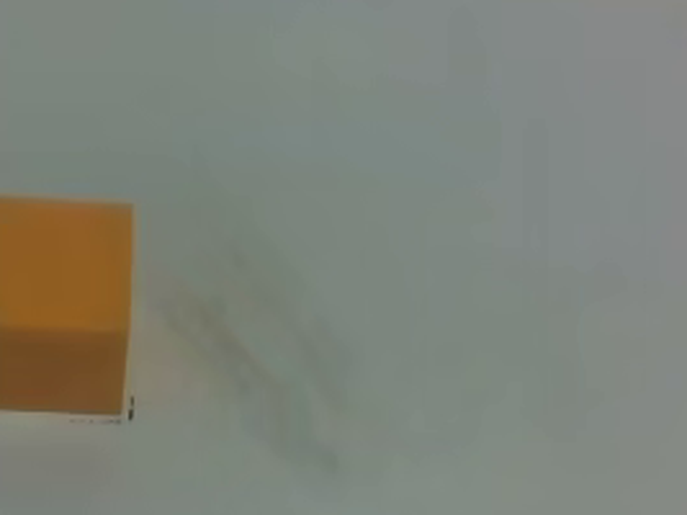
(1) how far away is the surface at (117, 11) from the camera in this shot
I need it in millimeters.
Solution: 497 millimetres
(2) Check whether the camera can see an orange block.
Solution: Yes
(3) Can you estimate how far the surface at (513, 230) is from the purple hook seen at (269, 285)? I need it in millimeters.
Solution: No purple hook visible
